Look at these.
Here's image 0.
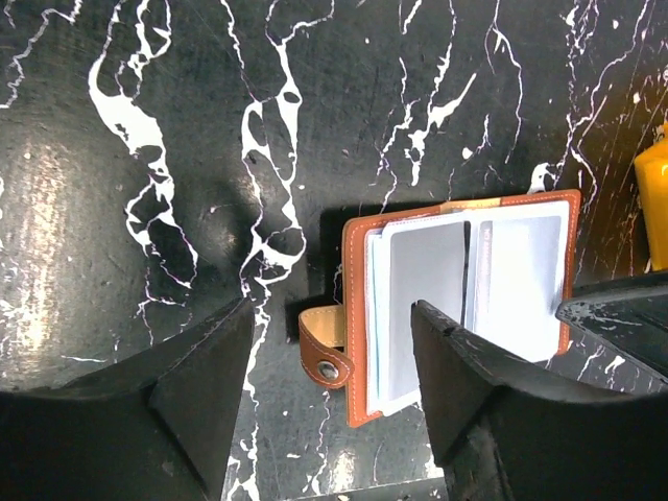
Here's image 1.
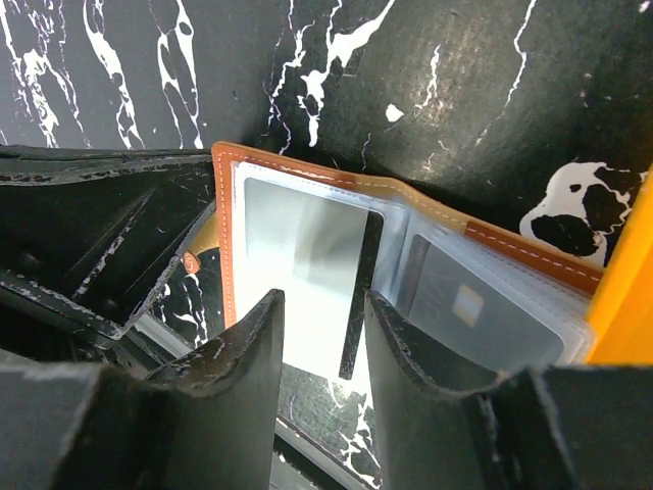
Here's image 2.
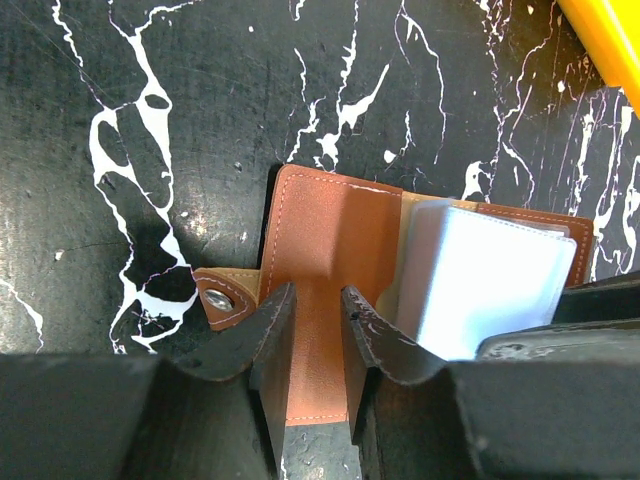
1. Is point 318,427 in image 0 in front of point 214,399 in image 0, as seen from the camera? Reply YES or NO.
NO
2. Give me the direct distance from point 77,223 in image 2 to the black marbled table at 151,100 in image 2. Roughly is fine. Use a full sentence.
A string stretched from point 77,223 in image 2 to the black marbled table at 151,100 in image 2 would measure 5 cm.
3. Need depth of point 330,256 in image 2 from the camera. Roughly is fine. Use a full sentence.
Point 330,256 in image 2 lies at roughly 16 cm from the camera.
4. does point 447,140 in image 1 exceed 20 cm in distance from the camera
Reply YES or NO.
NO
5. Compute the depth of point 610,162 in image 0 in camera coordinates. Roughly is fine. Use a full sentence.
The distance from the camera to point 610,162 in image 0 is 26 cm.
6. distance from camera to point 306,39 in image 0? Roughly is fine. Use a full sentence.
Point 306,39 in image 0 lies at roughly 17 cm from the camera.
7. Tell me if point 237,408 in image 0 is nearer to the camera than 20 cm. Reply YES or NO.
YES
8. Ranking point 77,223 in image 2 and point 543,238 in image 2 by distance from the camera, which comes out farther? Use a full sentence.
Of the pair point 77,223 in image 2 and point 543,238 in image 2, the one farther out is point 543,238 in image 2.
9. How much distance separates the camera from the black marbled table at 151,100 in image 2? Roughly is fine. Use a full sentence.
The distance between the lens and the black marbled table at 151,100 in image 2 is 13 cm.
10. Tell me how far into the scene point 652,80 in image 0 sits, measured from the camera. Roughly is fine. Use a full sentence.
From where the picture was taken, point 652,80 in image 0 is about 26 cm away.
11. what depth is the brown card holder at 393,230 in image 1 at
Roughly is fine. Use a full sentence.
The photo places the brown card holder at 393,230 in image 1 at a depth of 13 cm.
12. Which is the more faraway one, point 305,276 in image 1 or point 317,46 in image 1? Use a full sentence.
Between point 305,276 in image 1 and point 317,46 in image 1, the one lying at greater depth is point 305,276 in image 1.
